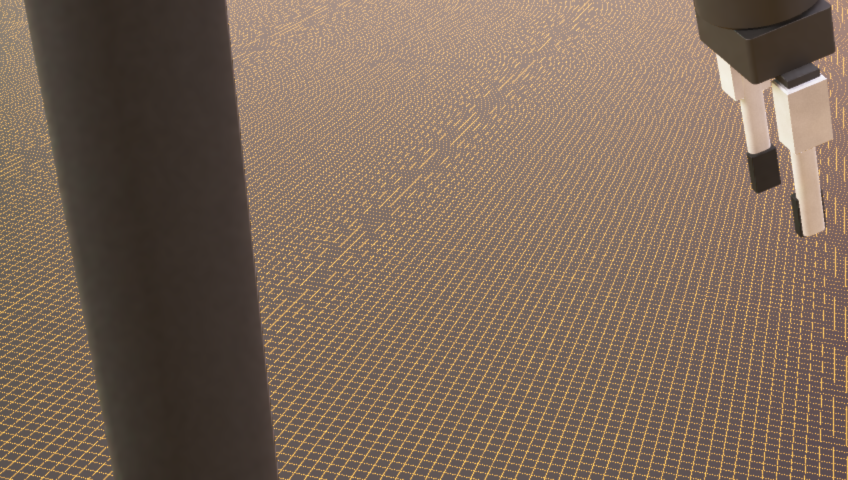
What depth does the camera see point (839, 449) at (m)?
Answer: Its depth is about 1.10 metres.
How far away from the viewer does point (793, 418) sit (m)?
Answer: 1.15 metres or so.
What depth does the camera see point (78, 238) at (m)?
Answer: Approximately 0.40 metres.
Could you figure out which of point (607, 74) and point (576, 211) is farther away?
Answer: Point (607, 74) sits farther back.
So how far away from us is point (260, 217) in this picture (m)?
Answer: Depth: 1.55 metres.
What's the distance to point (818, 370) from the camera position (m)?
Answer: Around 1.24 metres.
